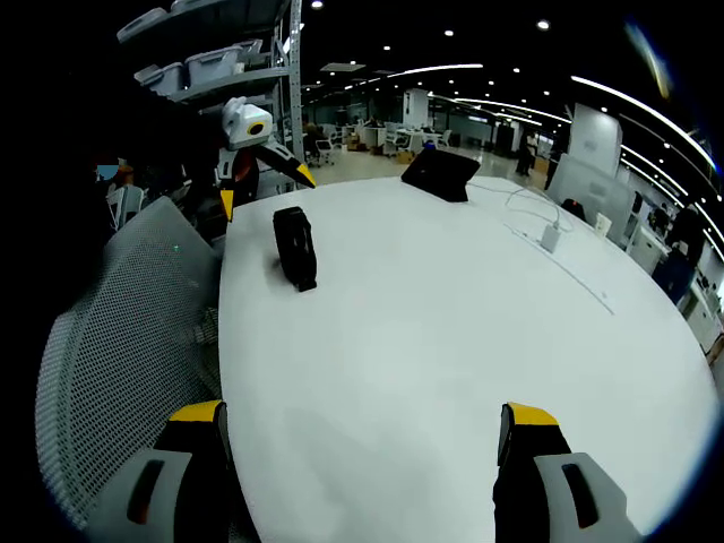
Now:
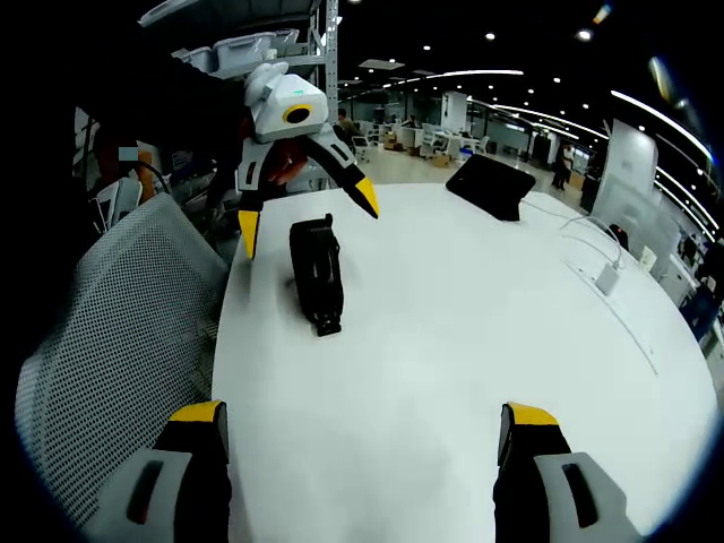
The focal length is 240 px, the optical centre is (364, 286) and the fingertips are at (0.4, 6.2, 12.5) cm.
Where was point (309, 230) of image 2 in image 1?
[289, 213]
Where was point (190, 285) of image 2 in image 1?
[192, 273]
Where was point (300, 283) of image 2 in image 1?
[283, 255]
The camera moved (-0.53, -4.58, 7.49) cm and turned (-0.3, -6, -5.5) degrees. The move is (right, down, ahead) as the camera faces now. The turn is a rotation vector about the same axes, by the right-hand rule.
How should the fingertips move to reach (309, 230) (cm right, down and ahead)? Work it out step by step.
Same point in image 1: (289, 213)
Lens distortion: too large to triangulate
Depth ≈ 21.7 cm
Right of the camera ≈ -5.2 cm
Down from the camera ≈ -5.3 cm
From the fingertips = (right, down, depth) - fingertips = (-5.2, -5.3, 21.7) - (0.4, 6.2, 12.5) = (-5.6, -11.5, 9.2) cm
Between the fingers? no
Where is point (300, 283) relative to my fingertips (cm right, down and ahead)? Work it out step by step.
Same point in image 1: (283, 255)
Lens distortion: small
With the camera's turn undone = (283, 255) rotated by (0.3, 6, 5.5) degrees = (313, 248)
Disparity in y = 248 - 283 = -35 px
Pixels from centre = 248 - 286 = -38 px
Depth = (focal length × move down - pixels from centre × move ahead) / disparity = (240 × (-4.58) - (-38) × 7.49) / (-35) = (-1099.2 - (-284.62)) / (-35) = -814.58 / (-35) = 23.3 cm
Right of the camera ≈ -6.4 cm
Down from the camera ≈ -0.3 cm
From the fingertips = (right, down, depth) - fingertips = (-6.4, -0.3, 23.3) - (0.4, 6.2, 12.5) = (-6.8, -6.5, 10.8) cm
Between the fingers? no
